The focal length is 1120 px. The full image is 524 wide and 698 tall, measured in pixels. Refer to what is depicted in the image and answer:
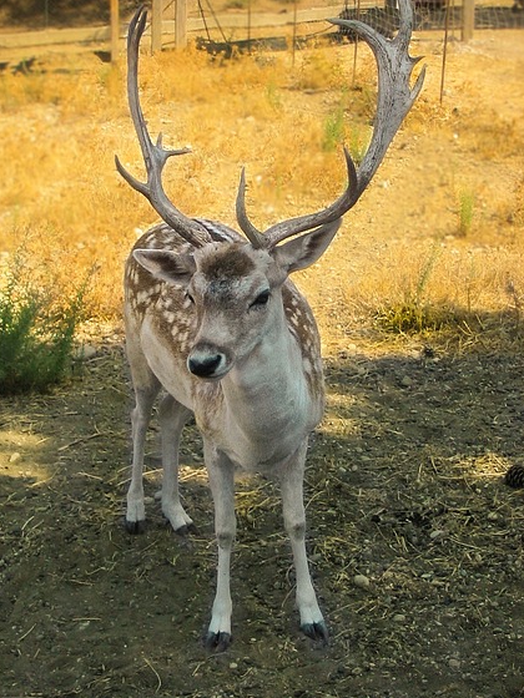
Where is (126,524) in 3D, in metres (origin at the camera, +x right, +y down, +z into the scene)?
(-0.65, 0.84, 5.37)

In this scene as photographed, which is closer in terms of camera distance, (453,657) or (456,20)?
(453,657)

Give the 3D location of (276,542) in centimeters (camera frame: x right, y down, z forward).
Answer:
(7, 90, 521)

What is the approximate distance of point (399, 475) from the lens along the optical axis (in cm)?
578

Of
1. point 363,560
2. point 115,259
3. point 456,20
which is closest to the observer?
point 363,560

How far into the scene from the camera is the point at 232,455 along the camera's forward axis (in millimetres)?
4364

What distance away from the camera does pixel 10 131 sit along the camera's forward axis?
1210 cm

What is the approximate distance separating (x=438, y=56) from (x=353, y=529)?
32.0 feet

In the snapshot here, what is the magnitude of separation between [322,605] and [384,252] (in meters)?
4.89

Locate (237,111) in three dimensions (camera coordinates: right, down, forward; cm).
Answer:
(-26, -257, 1206)

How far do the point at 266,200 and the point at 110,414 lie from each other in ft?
13.5

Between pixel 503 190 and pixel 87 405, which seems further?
pixel 503 190

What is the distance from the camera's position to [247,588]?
15.9 ft

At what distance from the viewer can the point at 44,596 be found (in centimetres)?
483

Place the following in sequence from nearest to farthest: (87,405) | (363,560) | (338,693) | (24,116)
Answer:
(338,693)
(363,560)
(87,405)
(24,116)

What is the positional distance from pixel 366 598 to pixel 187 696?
38.1 inches

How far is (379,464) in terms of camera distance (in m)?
5.92

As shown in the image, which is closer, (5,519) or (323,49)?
(5,519)

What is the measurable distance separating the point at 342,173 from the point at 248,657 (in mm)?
6550

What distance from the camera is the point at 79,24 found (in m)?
18.0

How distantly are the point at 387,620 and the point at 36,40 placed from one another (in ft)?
46.1

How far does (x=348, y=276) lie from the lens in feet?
28.8

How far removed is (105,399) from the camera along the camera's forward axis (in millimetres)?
6771
